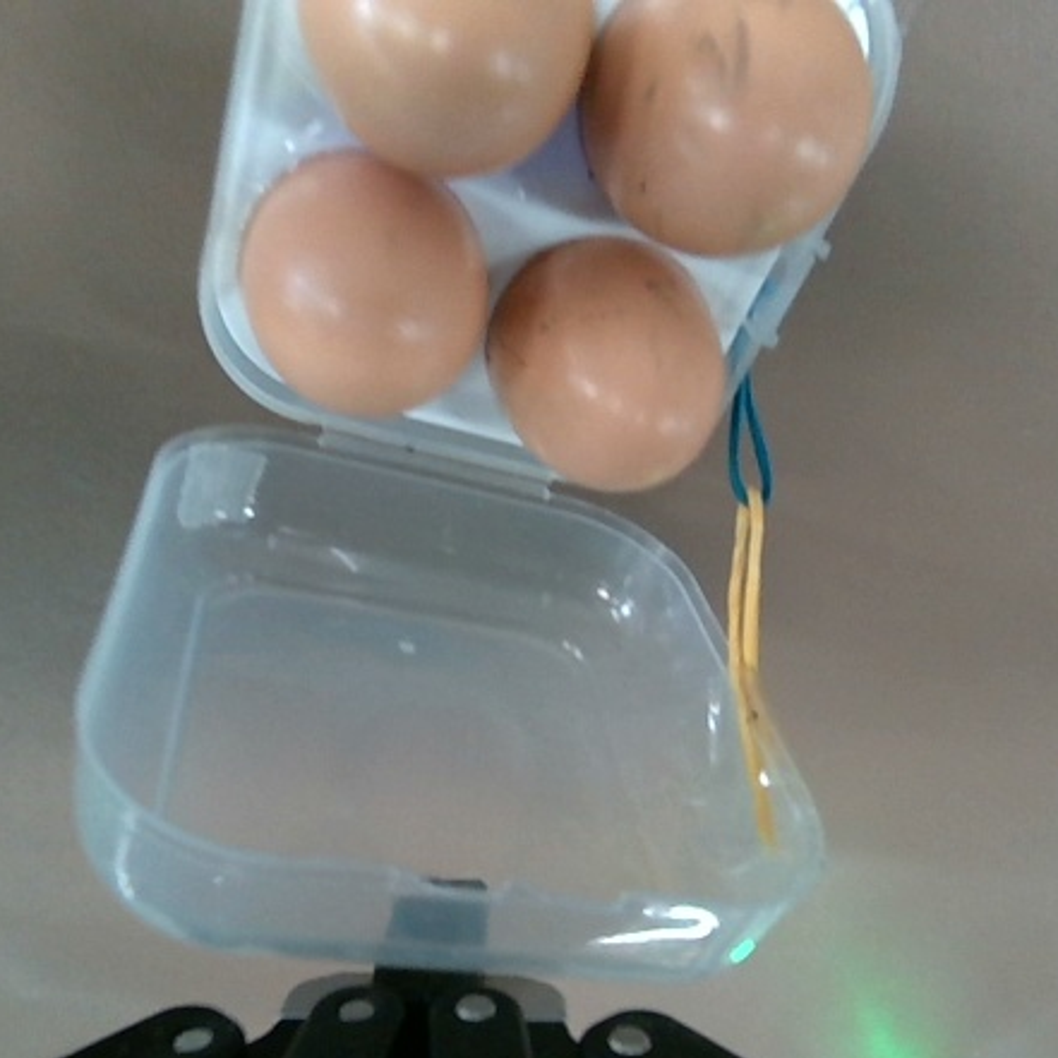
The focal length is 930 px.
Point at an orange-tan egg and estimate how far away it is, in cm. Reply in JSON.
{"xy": [365, 284], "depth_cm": 14.2}
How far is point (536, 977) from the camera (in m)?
0.139
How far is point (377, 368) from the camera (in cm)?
14.8
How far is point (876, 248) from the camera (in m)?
0.204
